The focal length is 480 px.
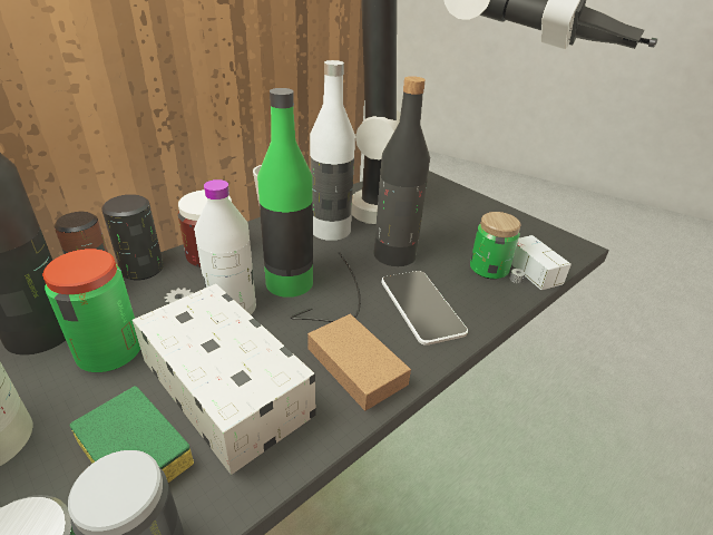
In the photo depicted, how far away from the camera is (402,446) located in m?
1.452

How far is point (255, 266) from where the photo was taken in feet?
2.627

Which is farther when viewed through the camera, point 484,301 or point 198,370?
point 484,301

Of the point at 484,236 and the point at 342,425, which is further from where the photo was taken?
the point at 484,236

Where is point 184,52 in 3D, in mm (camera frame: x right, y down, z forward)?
(-322, -402, 890)

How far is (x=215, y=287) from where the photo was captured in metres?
0.635

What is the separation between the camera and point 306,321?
696 mm

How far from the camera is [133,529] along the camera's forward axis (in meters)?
0.363

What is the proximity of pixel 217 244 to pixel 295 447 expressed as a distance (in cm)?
26.7

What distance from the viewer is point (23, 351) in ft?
2.016

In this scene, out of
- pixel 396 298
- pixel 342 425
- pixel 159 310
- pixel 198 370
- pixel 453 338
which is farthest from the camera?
pixel 396 298

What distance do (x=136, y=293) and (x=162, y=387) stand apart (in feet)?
0.670

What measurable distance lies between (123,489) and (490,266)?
603 millimetres

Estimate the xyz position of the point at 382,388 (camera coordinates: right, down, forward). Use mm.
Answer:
(31, 145, 569)

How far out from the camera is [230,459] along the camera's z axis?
1.582 ft

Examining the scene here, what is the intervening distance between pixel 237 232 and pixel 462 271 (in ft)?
1.301

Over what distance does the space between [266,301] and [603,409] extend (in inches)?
54.09

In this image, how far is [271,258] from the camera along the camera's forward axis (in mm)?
704

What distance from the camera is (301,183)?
2.099 feet

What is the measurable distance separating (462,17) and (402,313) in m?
0.483

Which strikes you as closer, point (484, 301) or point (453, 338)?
point (453, 338)

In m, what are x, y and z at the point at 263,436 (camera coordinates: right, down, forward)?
(-0.099, 0.179, 0.505)

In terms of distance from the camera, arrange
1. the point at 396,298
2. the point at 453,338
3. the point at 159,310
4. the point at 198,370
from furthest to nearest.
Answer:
1. the point at 396,298
2. the point at 453,338
3. the point at 159,310
4. the point at 198,370
